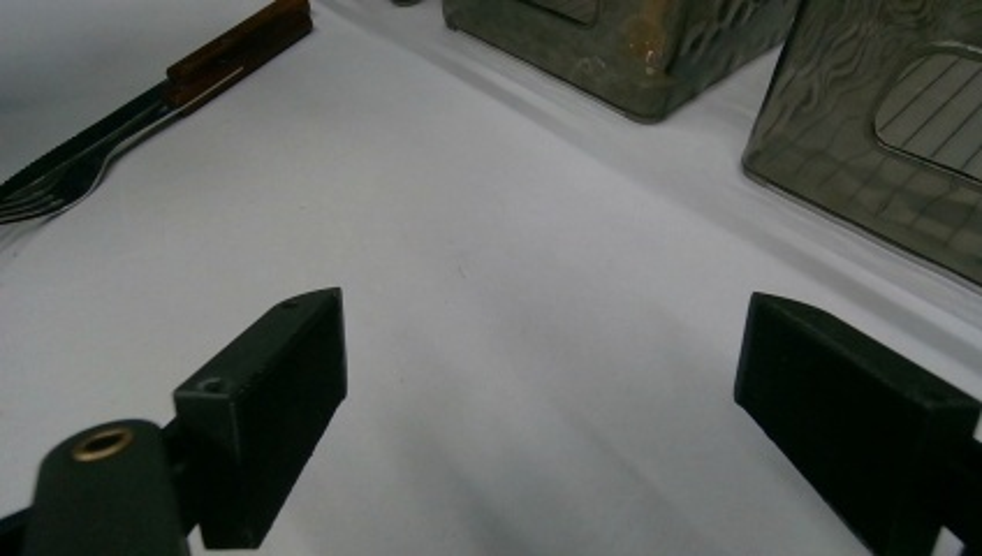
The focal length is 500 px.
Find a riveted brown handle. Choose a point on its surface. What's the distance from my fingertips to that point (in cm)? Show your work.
Where the fingertips would meet: at (530, 317), depth ≈ 11.2 cm
Riveted brown handle: at (216, 66), depth ≈ 25.7 cm
Ahead = object depth - fingertip depth = 25.7 - 11.2 = 14.5 cm
Right of the fingertips ≈ -14.9 cm
Down from the fingertips ≈ -11.8 cm
Total distance = sqrt(ahead^2 + right^2 + down^2) = sqrt(14.5^2 + (-14.9)^2 + (-11.8)^2) = 23.9 cm
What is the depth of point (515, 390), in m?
0.142
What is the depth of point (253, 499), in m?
0.063
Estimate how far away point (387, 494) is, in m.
0.126
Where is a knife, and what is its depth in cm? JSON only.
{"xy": [56, 181], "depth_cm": 20.9}
